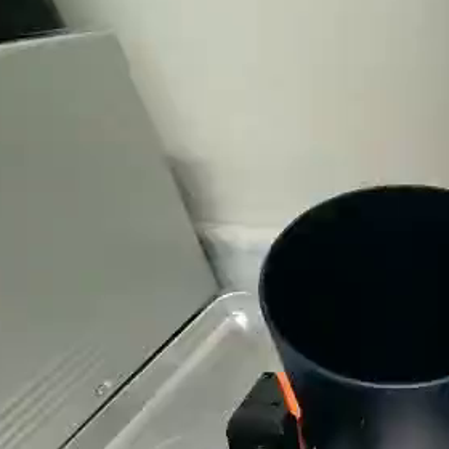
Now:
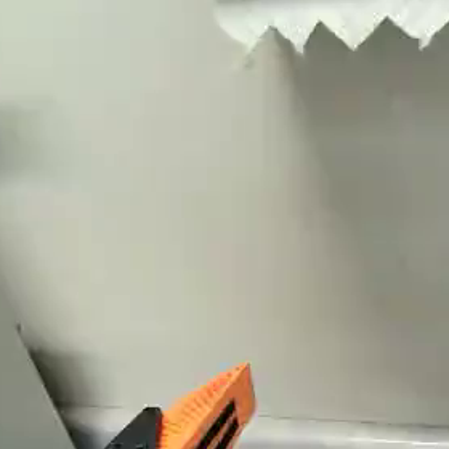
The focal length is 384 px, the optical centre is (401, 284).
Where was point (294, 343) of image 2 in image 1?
[417, 151]
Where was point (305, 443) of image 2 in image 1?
hidden
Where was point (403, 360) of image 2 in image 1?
out of view
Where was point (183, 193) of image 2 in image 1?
out of view
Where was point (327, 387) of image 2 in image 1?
hidden
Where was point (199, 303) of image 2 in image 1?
[322, 101]
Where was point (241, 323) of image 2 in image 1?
[363, 125]
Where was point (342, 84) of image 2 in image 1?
out of view
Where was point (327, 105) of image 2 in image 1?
out of view
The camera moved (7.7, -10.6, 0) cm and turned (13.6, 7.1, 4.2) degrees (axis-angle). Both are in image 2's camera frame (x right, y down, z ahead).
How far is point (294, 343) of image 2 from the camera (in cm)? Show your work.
In image 1: (417, 151)
Lens distortion: small
With the camera's turn undone = (417, 151) rotated by (-13.6, -7.1, -4.2) degrees = (363, 248)
Shift in y = 248 - 343 = -95 px
Pixels from centre = 248 - 284 = -36 px
Depth = (focal length × move down - pixels from centre × move ahead) / shift = (384 × (-10.6) - (-36) × 0) / (-95) = (-4070.4 - 0) / (-95) = -4070.4 / (-95) = 42.8 cm
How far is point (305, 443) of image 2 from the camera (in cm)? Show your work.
In image 1: hidden, so can't triangulate
Estimated depth ≈ 44.9 cm
